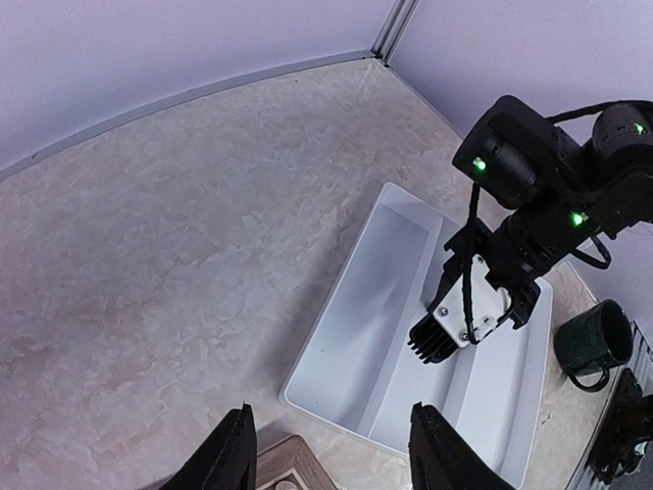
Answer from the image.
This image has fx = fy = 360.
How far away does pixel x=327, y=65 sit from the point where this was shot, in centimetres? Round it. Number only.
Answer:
55
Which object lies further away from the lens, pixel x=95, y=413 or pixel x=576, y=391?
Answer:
pixel x=576, y=391
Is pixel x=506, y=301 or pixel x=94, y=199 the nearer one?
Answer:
pixel x=506, y=301
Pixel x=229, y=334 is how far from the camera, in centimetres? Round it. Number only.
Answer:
31
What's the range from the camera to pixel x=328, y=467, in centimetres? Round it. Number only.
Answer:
27
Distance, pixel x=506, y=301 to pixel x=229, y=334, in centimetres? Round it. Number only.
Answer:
24
